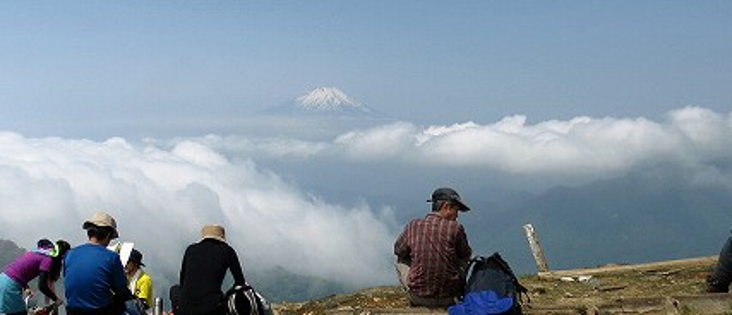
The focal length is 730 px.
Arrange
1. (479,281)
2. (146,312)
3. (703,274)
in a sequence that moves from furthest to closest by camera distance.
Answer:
1. (703,274)
2. (146,312)
3. (479,281)

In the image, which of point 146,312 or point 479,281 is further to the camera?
point 146,312

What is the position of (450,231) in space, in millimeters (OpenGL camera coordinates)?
(1209, -1091, -10728)

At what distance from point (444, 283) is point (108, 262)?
5005 millimetres

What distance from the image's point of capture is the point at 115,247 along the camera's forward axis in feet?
43.7

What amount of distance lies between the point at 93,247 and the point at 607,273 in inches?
470

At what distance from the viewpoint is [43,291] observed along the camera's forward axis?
12076 millimetres

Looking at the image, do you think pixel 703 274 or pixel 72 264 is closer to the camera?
pixel 72 264

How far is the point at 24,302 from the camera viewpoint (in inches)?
489

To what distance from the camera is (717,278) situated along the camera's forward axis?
1199 cm

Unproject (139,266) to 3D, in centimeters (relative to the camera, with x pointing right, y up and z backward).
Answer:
(-414, -199, -1301)

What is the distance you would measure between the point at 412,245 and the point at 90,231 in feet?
16.2

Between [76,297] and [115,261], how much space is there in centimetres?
78

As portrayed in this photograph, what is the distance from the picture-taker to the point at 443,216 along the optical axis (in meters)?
10.9

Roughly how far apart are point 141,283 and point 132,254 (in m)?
0.55

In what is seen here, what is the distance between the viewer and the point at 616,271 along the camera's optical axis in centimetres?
1739

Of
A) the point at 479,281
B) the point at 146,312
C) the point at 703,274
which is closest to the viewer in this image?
the point at 479,281

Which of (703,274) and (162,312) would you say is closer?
(162,312)

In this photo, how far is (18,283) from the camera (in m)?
12.1

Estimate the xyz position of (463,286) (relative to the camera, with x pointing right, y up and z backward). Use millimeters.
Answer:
(1460, -1961, -11149)

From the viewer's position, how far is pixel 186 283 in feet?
34.2

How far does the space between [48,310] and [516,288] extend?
306 inches

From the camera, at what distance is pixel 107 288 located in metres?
10.6
